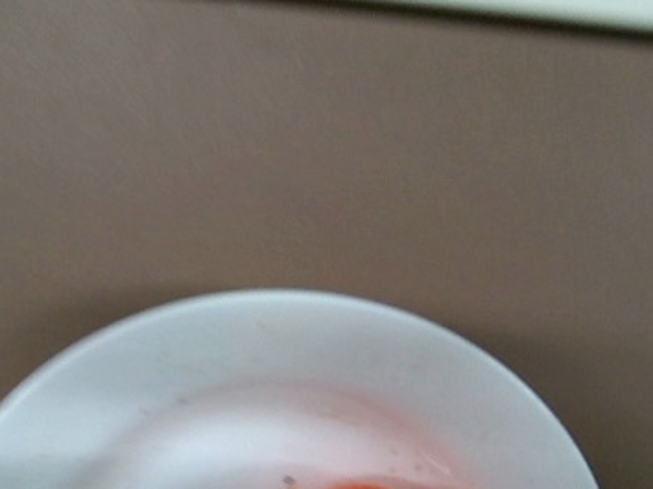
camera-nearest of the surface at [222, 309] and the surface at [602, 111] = the surface at [222, 309]
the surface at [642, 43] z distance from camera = 10in
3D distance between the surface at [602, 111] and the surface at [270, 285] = 5in
